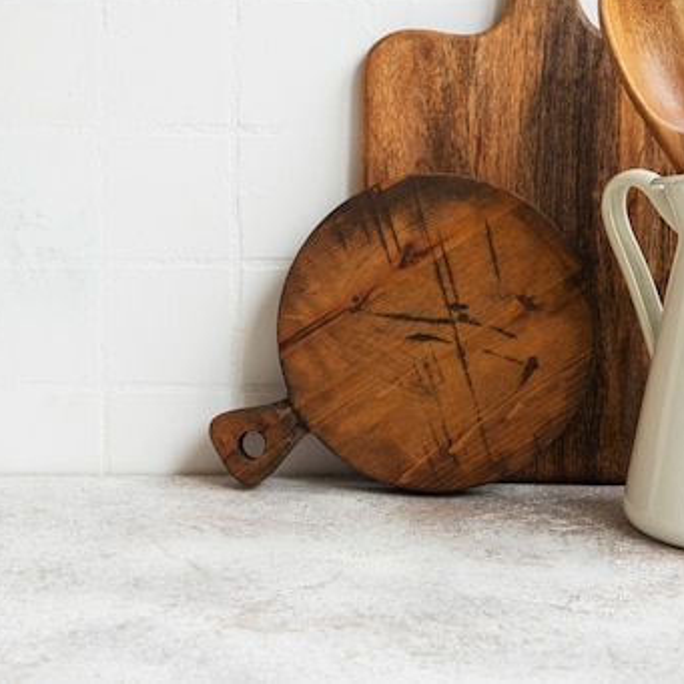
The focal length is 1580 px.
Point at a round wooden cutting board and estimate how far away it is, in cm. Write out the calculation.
Pixel: (424, 339)
Edge pixels: (223, 460), (572, 255)
Span in pixels = √((572 − 223)² + (460 − 255)²) = 405 px
Physical span ≈ 31.8 cm
Depth = focal length × physical span ÷ span in pixels = 1580 × 31.8 ÷ 405 = 124.1 cm
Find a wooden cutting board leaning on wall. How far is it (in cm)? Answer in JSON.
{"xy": [532, 135], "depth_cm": 128.0}
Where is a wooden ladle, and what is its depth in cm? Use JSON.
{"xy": [670, 45], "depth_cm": 116.2}
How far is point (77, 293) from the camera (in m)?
1.308
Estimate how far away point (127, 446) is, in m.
1.312
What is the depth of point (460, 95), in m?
1.280
